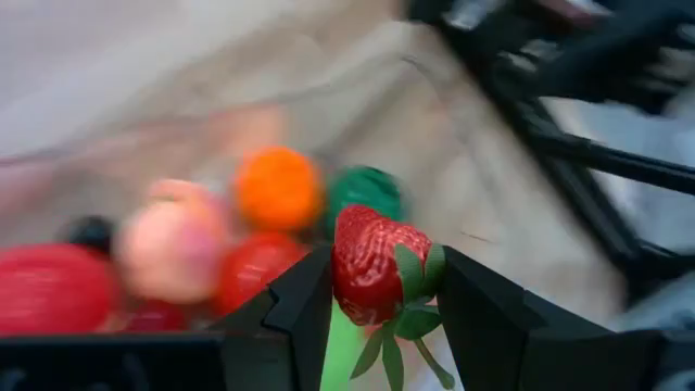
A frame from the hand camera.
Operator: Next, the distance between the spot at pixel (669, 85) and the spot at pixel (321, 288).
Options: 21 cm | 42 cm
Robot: 21 cm
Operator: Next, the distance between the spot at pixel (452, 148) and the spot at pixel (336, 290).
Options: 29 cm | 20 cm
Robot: 29 cm
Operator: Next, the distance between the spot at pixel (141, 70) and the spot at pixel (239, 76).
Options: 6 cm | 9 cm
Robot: 6 cm
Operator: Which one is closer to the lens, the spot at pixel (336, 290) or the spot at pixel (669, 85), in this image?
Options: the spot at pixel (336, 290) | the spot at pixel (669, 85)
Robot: the spot at pixel (336, 290)
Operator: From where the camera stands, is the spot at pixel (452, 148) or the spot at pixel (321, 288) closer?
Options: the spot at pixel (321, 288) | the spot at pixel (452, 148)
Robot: the spot at pixel (321, 288)
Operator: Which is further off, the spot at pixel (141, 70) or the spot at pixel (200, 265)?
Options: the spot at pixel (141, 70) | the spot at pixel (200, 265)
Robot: the spot at pixel (141, 70)
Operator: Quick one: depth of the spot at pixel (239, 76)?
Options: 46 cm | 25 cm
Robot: 25 cm
